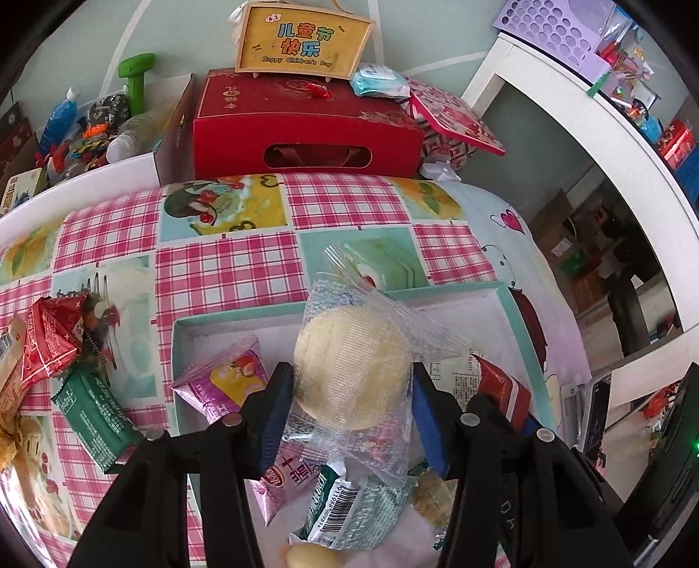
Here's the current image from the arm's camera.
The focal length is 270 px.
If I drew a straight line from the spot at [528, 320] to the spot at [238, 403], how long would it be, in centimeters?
29.8
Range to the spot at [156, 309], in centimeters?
16.2
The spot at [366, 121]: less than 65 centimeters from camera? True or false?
true
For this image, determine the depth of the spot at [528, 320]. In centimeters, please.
25.8
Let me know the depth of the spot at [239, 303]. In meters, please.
0.186
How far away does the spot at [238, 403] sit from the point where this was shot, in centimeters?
12.3
